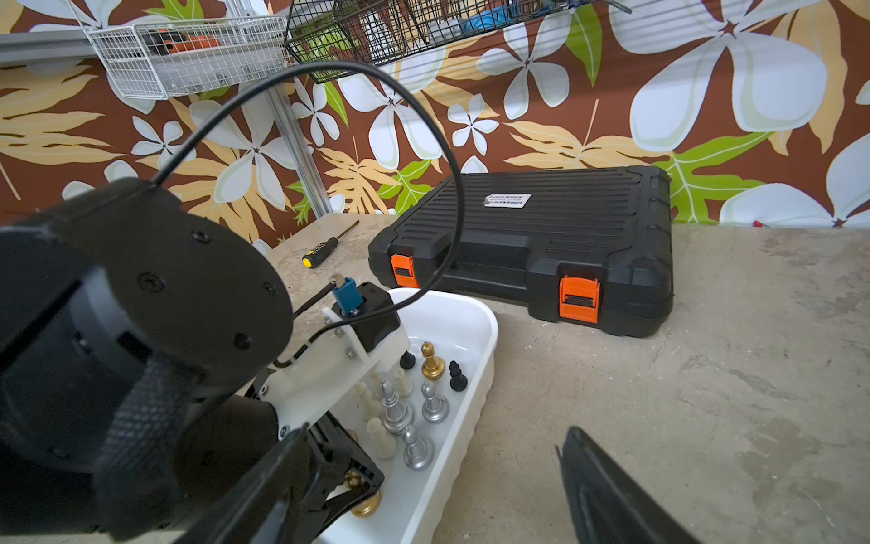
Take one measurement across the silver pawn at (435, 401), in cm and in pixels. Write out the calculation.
Actual size ≈ 3.7 cm
Edges: (435, 384), (435, 423)
Size in the image = 423 − 384 = 39 px
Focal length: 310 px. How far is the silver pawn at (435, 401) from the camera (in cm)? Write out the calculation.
Depth = focal length × actual size / size in the image = 310 × 3.7 / 39 = 29.4 cm
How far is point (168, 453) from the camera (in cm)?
7.6
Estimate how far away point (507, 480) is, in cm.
23.7
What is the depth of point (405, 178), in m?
0.703
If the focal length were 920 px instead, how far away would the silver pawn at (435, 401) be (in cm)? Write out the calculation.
Depth = focal length × actual size / size in the image = 920 × 3.7 / 39 = 87.3 cm
